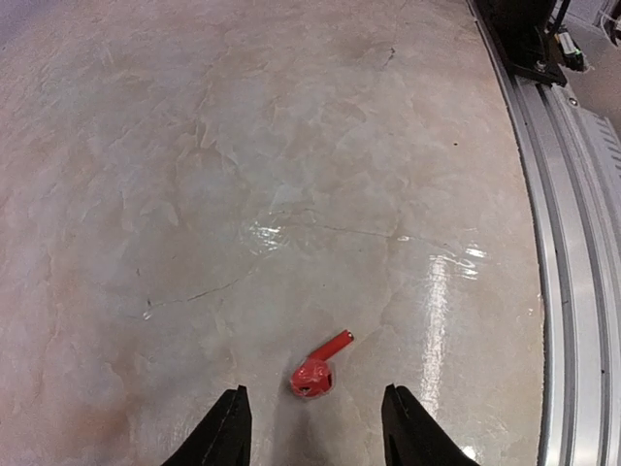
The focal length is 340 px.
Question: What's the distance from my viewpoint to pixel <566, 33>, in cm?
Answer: 29.2

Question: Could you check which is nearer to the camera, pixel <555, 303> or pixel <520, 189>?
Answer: pixel <555, 303>

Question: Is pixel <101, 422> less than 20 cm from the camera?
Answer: Yes

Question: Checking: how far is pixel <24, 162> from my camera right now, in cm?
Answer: 20.1

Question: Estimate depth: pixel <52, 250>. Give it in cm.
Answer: 16.5

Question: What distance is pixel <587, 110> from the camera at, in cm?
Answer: 23.5

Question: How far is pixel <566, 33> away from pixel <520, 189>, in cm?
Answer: 30.7

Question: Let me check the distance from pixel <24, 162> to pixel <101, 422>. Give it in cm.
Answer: 20.9

